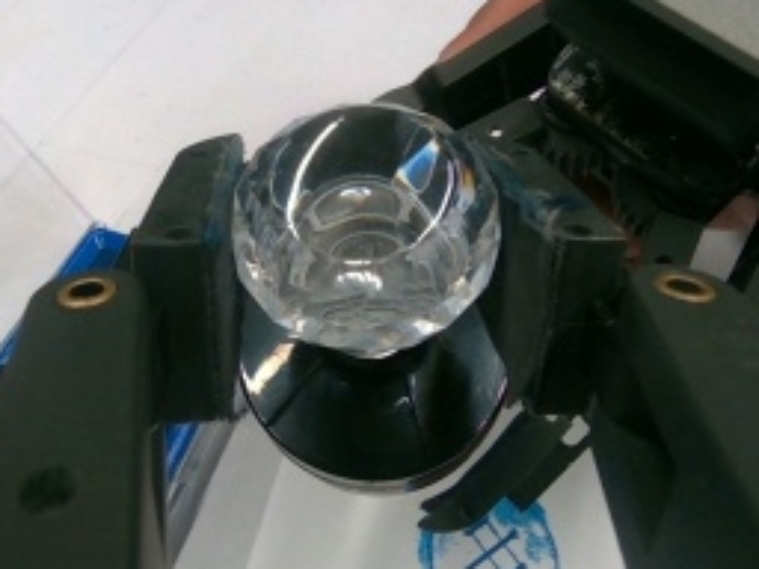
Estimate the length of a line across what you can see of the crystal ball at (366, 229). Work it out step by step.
True span ≈ 3.6 cm
Opposite edges: (294, 122), (434, 331)
Span in the image = √((434 - 294)² + (331 - 122)²) = 252 px
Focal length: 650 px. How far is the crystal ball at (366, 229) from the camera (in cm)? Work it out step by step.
Depth = focal length · true span / span in the image = 650 · 3.6 / 252 = 9.3 cm
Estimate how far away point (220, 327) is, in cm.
8.4
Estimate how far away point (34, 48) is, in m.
0.39
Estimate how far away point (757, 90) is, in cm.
10.9
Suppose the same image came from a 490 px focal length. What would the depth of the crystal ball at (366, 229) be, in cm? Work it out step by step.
Depth = focal length · true span / span in the image = 490 · 3.6 / 252 = 7.0 cm
